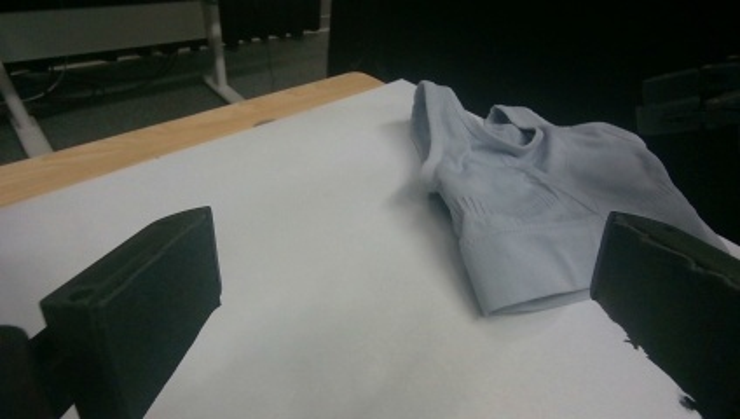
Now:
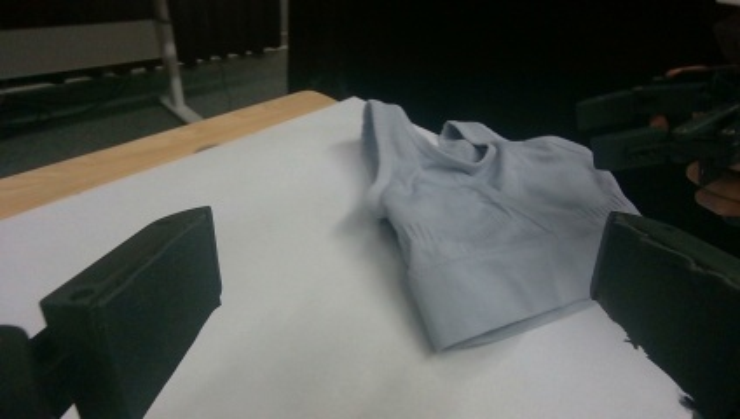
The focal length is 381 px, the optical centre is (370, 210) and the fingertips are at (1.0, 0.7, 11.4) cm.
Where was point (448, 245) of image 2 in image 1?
[499, 218]
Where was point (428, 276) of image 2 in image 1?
[479, 245]
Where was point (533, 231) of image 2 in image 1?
[579, 211]
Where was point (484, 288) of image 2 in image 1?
[532, 260]
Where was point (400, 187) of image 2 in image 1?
[451, 164]
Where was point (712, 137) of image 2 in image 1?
out of view
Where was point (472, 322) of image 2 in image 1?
[519, 288]
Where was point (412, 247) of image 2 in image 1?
[465, 218]
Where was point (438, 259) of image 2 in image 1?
[490, 230]
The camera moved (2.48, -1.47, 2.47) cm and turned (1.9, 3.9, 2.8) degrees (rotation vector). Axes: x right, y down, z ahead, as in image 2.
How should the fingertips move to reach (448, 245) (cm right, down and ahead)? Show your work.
Match in image 1: (499, 218)
Lens distortion: small
Corrected for the turn = (499, 218) rotated by (-1.9, -3.9, -2.8) degrees = (471, 225)
Parallax in x = 471 - 448 = 23 px
Pixels from centre = 471 - 370 = 101 px
Depth = (focal length · move right - pixels from centre · move ahead) / parallax = (381 · 2.48 - 101 · 2.47) / 23 = (944.88 - 249.47) / 23 = 695.41 / 23 = 30.2 cm
Right of the camera = (x - centre x) · depth / focal length = (448 - 370) · 30.2 / 381 = 6.2 cm
Down from the camera = (y - centre y) · depth / focal length = (245 - 210) · 30.2 / 381 = 2.8 cm
Offset = (right, down, depth) - fingertips = (6.2, 2.8, 30.2) - (1.0, 0.7, 11.4) = (5.2, 2.1, 18.8) cm
Between the fingers? no
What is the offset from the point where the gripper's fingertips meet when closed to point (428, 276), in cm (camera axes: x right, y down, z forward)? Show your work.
Match in image 1: (479, 245)
Lens distortion: small
Corrected for the turn = (479, 245) rotated by (-1.9, -3.9, -2.8) degrees = (454, 252)
Parallax in x = 454 - 428 = 26 px
Pixels from centre = 454 - 370 = 84 px
Depth = (focal length · move right - pixels from centre · move ahead) / parallax = (381 · 2.48 - 84 · 2.47) / 26 = (944.88 - 207.48) / 26 = 737.4 / 26 = 28.4 cm
Right of the camera = (x - centre x) · depth / focal length = (428 - 370) · 28.4 / 381 = 4.3 cm
Down from the camera = (y - centre y) · depth / focal length = (276 - 210) · 28.4 / 381 = 4.9 cm
Offset = (right, down, depth) - fingertips = (4.3, 4.9, 28.4) - (1.0, 0.7, 11.4) = (3.3, 4.2, 17.0) cm
Between the fingers? no
